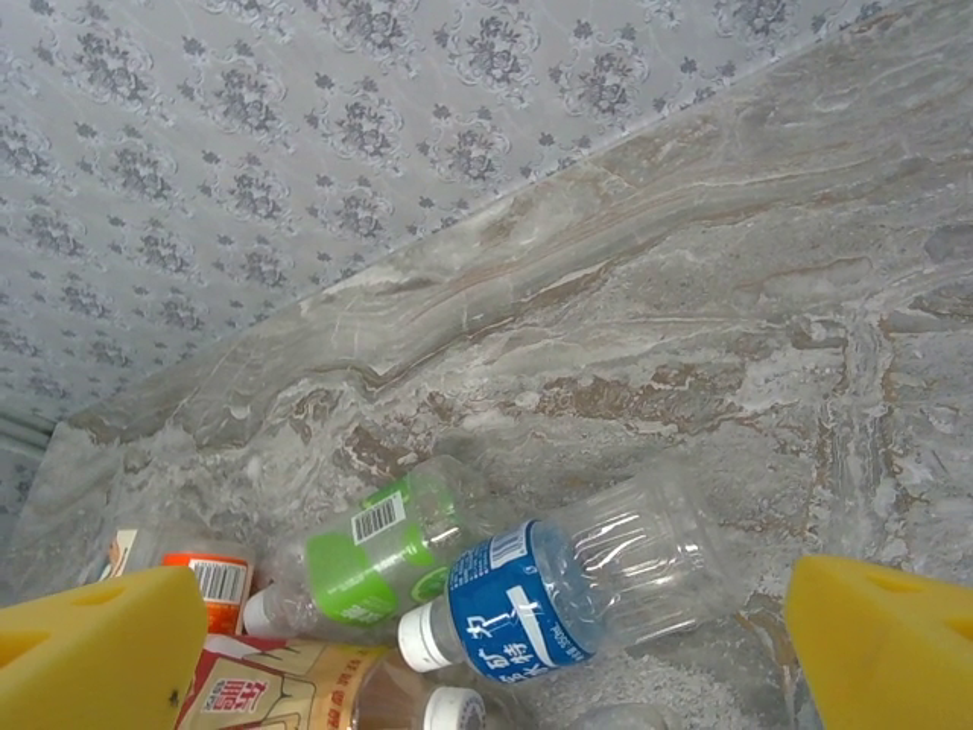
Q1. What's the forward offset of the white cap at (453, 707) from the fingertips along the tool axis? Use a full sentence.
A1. Along the tool axis, the white cap at (453, 707) sits beyond the tool tip by 10.2 centimeters.

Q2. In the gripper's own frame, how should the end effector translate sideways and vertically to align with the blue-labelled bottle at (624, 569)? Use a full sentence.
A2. The gripper should go 5.3 centimeters to the right and 10.2 centimeters down.

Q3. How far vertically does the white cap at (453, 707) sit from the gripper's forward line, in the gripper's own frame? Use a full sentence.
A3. The TCP, moving up or down in the tool frame to center on the white cap at (453, 707), needs to go 17.6 centimeters down.

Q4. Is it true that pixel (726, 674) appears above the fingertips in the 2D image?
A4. No.

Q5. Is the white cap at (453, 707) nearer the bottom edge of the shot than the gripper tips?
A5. Yes.

